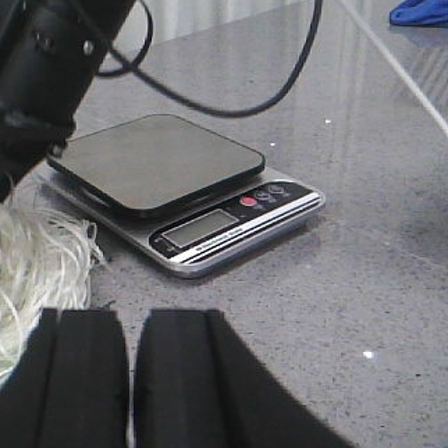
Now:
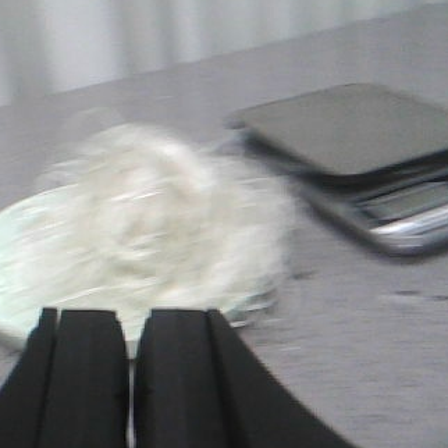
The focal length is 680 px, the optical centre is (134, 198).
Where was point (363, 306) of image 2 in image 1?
hidden
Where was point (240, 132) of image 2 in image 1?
[52, 168]
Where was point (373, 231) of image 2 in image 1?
[166, 260]
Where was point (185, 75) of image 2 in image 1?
hidden
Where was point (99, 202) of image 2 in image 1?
out of view
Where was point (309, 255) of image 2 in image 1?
[112, 285]
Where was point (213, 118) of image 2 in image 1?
hidden
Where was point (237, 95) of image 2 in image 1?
hidden
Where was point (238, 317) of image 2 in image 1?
hidden
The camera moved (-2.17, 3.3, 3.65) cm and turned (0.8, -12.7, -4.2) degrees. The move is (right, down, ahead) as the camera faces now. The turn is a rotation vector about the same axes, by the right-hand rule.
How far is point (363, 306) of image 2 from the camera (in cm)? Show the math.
Match in image 1: hidden, so can't triangulate
Depth by eye ≈ 35.4 cm
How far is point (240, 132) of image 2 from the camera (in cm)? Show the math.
Match in image 1: (52, 168)
Lens distortion: small
Without the rotation = (52, 168) rotated by (-0.8, 12.7, 4.2) degrees = (205, 177)
Parallax in y = 177 - 132 = 45 px
Pixels from centre = 177 - 198 = -21 px
Depth = (focal length * move down - pixels from centre * move ahead) / parallax = (680 * 3.3 - (-21) * 3.65) / 45 = (2244 - (-76.65)) / 45 = 2320.65 / 45 = 51.6 cm
